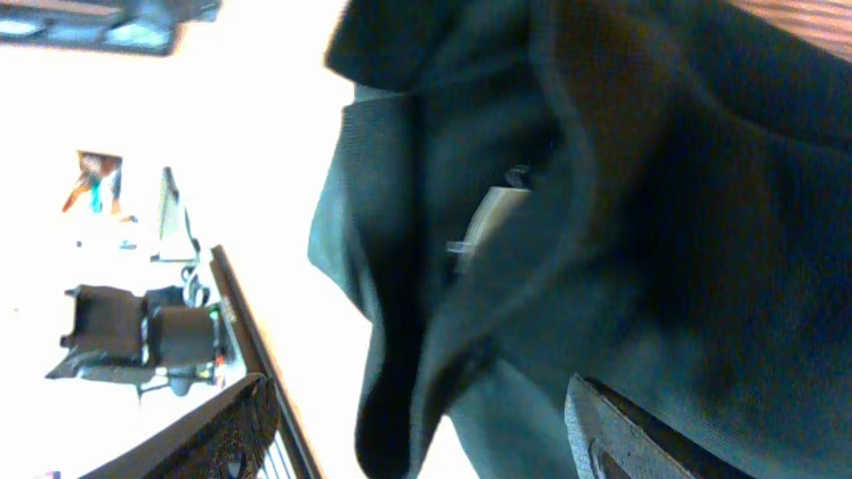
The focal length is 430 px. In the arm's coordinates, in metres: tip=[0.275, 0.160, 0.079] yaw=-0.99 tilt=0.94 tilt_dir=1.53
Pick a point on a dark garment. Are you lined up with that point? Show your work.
Dark garment: pixel (658, 281)
Where the gripper would land if it went straight down: (606, 348)
Offset right in the image: about 0.020 m
Offset up in the image: about 0.024 m
Image right, in the arm's axes = (cos(yaw), sin(yaw)) = (cos(-0.99), sin(-0.99)) = (0.549, -0.836)
Image up, in the arm's axes = (-sin(yaw), cos(yaw)) = (0.836, 0.549)
Move = offset right * image right + offset up * image up = 0.020 * (0.549, -0.836) + 0.024 * (0.836, 0.549) = (0.031, -0.004) m
New position = tip + move = (0.275, 0.160) + (0.031, -0.004) = (0.306, 0.156) m
Distance to move = sqrt(0.031^2 + (-0.004)^2) = 0.031 m
Lined up (within 0.02 m)? 0.031 >= 0.02, so no
